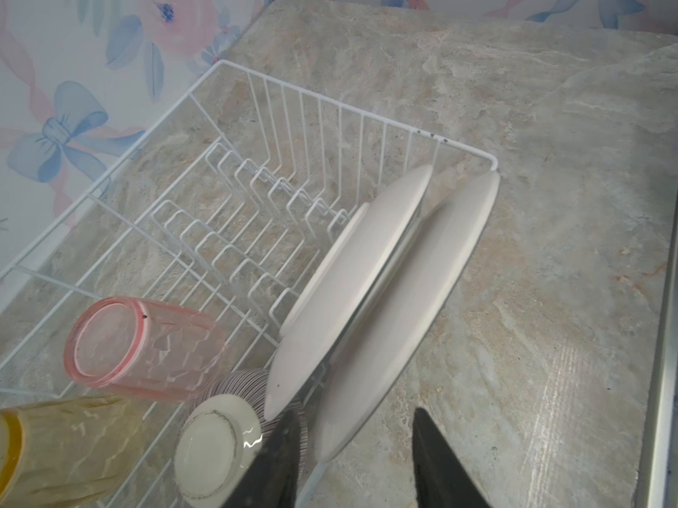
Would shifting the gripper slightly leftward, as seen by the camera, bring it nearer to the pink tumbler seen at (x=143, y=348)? Yes
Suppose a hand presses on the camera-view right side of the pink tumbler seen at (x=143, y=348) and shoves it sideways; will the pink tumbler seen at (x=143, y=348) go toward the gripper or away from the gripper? Away from the gripper
